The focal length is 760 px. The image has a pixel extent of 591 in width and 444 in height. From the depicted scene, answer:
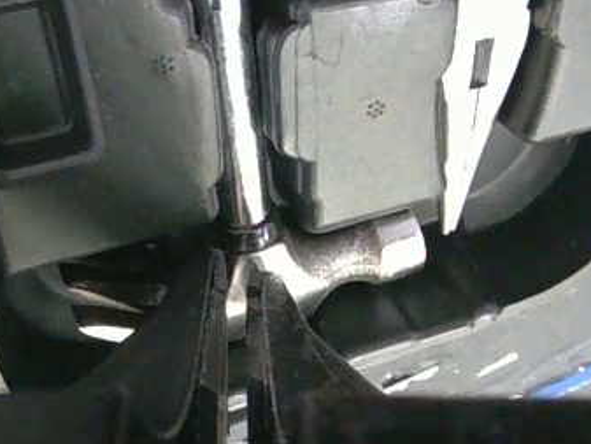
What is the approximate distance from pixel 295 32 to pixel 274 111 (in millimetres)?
15

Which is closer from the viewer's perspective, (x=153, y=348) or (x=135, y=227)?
(x=153, y=348)

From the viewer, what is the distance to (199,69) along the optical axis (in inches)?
4.44

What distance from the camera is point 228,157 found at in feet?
0.430

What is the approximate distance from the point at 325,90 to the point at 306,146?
0.011 metres

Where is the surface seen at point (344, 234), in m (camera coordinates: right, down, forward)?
(0.010, 0.002, 0.157)

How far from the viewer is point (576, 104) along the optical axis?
148mm

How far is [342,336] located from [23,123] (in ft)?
0.270

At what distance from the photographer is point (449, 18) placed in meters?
0.123

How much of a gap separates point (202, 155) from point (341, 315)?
0.060 meters

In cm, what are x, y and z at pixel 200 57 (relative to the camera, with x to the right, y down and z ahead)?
(-1.4, -2.5, 11.2)

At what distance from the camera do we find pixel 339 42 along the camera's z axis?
118 mm

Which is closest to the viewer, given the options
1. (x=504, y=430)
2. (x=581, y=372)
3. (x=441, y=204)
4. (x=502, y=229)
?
(x=504, y=430)

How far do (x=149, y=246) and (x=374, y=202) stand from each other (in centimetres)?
4.4

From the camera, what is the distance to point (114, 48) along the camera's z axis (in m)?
0.106

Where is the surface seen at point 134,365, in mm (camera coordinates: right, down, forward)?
(-19, 17, 89)

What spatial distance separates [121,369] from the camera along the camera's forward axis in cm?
8.8

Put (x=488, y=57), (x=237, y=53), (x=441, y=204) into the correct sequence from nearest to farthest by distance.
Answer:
1. (x=237, y=53)
2. (x=488, y=57)
3. (x=441, y=204)

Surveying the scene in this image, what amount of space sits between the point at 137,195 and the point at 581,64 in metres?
0.084

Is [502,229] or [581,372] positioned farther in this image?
[581,372]

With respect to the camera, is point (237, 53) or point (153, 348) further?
point (237, 53)

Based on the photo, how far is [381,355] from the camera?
16.7cm

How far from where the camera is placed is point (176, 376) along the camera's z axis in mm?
86
